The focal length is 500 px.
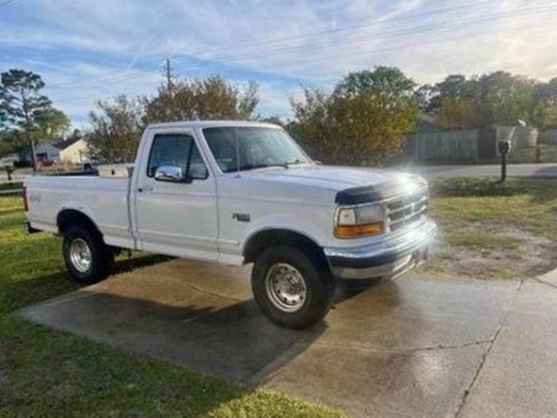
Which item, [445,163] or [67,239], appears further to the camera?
[445,163]

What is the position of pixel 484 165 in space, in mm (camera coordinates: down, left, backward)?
(-2453, -11519, -28179)

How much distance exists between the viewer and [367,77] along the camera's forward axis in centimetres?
5382

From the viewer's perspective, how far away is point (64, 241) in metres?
6.88

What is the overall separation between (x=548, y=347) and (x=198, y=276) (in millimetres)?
4198

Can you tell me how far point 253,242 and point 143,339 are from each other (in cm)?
138

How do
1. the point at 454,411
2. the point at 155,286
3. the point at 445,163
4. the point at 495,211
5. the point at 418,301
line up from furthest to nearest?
the point at 445,163
the point at 495,211
the point at 155,286
the point at 418,301
the point at 454,411

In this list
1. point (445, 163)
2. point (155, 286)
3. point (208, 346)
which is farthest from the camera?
point (445, 163)

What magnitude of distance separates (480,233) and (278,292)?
198 inches

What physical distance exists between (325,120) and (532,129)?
1516 inches

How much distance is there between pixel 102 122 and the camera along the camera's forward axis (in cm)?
1756

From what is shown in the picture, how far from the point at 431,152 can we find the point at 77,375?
33969 mm

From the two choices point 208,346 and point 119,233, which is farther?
point 119,233

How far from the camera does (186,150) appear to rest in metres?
5.49

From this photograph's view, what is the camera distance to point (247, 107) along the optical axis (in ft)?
54.1

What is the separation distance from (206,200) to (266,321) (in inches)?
53.8

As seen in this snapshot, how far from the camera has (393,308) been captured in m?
5.18

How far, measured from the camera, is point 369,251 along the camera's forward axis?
14.0 feet

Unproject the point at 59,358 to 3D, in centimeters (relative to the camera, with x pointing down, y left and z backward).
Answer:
(130, 191, -436)

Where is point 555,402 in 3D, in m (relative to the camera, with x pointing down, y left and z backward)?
(1.27, -1.83, -3.33)

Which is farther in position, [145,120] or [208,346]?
[145,120]

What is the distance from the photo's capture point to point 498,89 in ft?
182

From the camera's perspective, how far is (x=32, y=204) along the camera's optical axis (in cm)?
731
